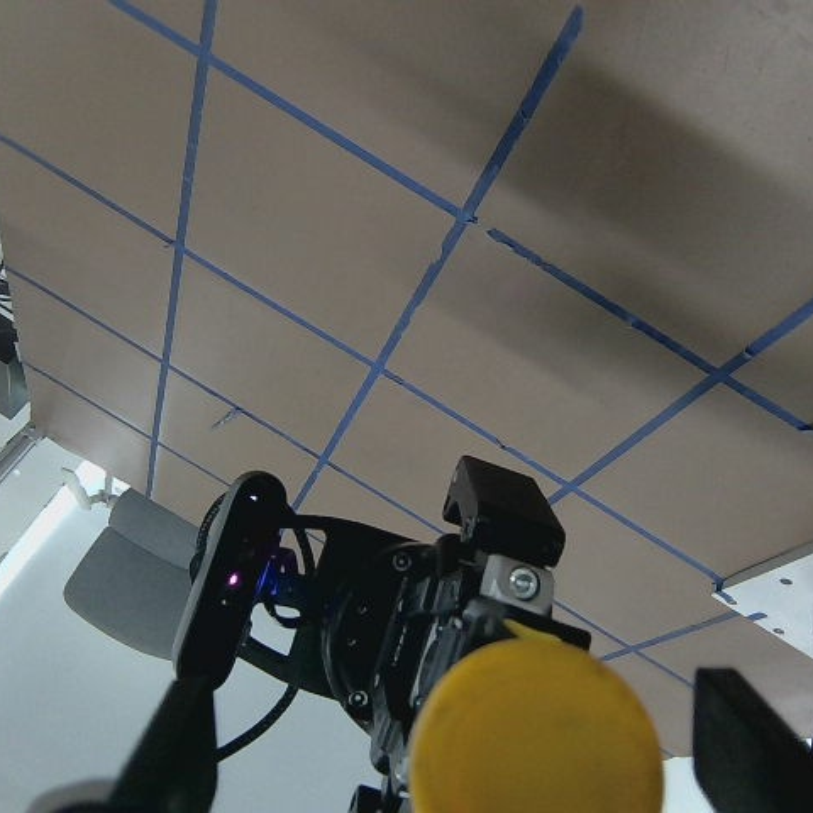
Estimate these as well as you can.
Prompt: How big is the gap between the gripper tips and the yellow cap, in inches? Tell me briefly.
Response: The fingertips are 1.5 inches from the yellow cap.

